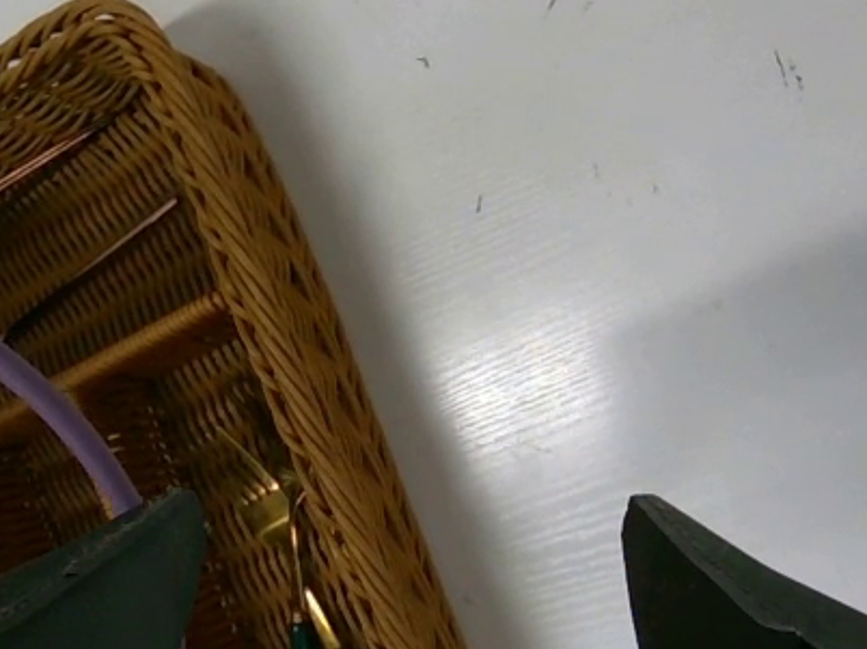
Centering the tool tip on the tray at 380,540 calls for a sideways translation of 1.8 cm left.
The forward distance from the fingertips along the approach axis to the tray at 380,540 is 8.8 cm.
